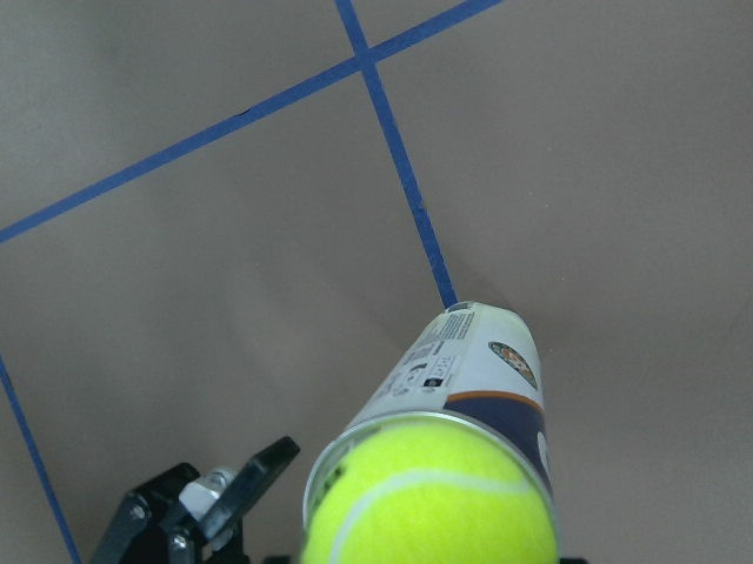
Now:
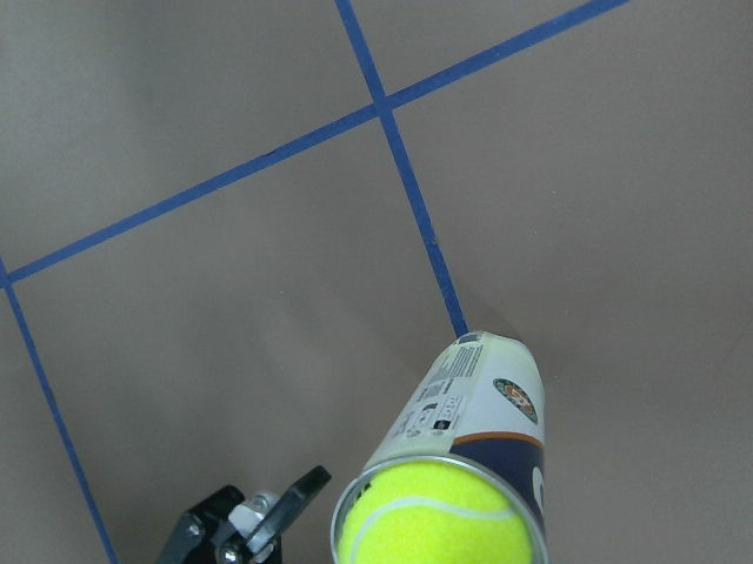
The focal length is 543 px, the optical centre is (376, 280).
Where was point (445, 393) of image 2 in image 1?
[435, 353]
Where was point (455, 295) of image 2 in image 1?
[444, 263]
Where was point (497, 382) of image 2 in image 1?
[492, 345]
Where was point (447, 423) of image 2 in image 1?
[439, 381]
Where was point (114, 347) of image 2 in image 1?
[76, 327]
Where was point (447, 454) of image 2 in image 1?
[441, 410]
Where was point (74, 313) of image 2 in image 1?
[33, 291]
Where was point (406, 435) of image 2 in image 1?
[392, 394]
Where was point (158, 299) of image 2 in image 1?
[123, 274]
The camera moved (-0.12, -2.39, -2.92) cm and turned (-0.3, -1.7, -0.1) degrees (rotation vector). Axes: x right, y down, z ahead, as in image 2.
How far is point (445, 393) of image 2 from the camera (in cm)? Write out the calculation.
In image 1: (435, 353)
Lens distortion: small
Corrected for the turn = (435, 353) rotated by (0.3, 1.7, 0.1) degrees = (451, 350)
Disparity in y = 350 - 393 = -43 px
Pixels from centre = 350 - 280 = 70 px
Depth = (focal length * move down - pixels from centre * move ahead) / disparity = (543 * (-2.39) - 70 * (-2.92)) / (-43) = (-1297.77 - (-204.4)) / (-43) = -1093.37 / (-43) = 25.4 cm
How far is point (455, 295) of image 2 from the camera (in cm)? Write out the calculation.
In image 1: (444, 263)
Lens distortion: small
Corrected for the turn = (444, 263) rotated by (0.3, 1.7, 0.1) degrees = (460, 260)
Disparity in y = 260 - 295 = -35 px
Pixels from centre = 260 - 280 = -20 px
Depth = (focal length * move down - pixels from centre * move ahead) / disparity = (543 * (-2.39) - (-20) * (-2.92)) / (-35) = (-1297.77 - 58.4) / (-35) = -1356.17 / (-35) = 38.7 cm
